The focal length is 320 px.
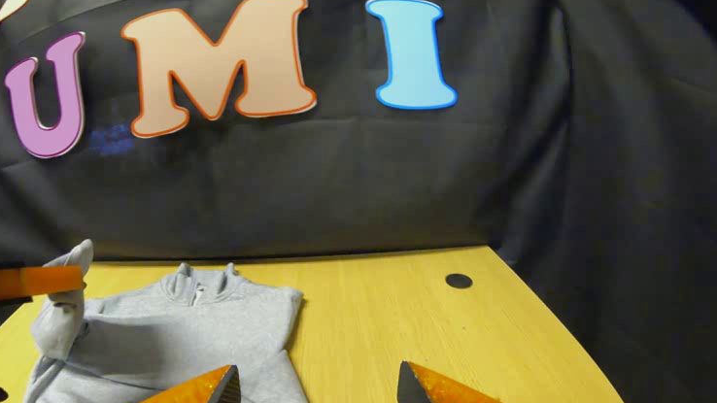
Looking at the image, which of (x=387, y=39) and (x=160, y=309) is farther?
(x=387, y=39)

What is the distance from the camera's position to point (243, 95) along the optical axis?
52.5cm

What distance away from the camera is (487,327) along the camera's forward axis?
0.425m

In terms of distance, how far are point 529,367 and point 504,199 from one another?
1.527 feet

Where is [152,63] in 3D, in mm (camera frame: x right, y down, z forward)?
(-383, -325, 453)

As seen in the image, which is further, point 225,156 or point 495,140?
point 495,140

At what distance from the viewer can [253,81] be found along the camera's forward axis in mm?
522

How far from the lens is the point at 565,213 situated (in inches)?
30.70

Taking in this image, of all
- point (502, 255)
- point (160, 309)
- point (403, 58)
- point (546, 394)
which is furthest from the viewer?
point (502, 255)

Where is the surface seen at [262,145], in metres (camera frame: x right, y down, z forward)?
(-0.176, -0.124, 0.558)

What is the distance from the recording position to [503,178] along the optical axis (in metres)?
0.680

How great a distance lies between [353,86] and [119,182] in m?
0.519

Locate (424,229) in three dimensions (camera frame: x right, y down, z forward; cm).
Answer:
(14.3, 6.6, 66.2)

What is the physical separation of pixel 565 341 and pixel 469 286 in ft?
0.725

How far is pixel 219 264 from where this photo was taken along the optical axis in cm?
59.7

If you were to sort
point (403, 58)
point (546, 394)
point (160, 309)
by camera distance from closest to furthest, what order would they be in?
point (546, 394) → point (160, 309) → point (403, 58)

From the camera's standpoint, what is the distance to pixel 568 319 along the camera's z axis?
770 millimetres

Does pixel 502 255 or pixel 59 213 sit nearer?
pixel 59 213

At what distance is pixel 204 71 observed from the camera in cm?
49.3

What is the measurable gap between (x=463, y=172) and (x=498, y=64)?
318 millimetres

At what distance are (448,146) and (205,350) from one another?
60.7 centimetres

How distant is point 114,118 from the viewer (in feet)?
1.518

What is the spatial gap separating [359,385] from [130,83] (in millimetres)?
709
